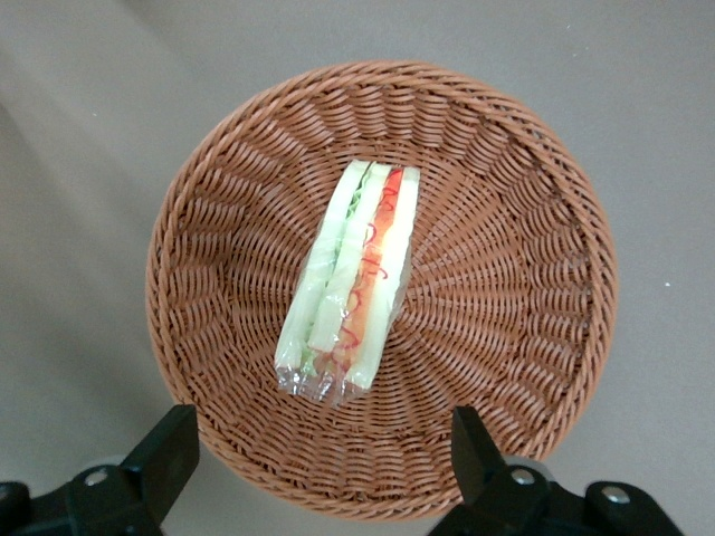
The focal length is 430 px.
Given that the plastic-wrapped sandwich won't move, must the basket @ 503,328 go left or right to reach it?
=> Left.
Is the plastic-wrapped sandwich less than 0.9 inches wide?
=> Nope.
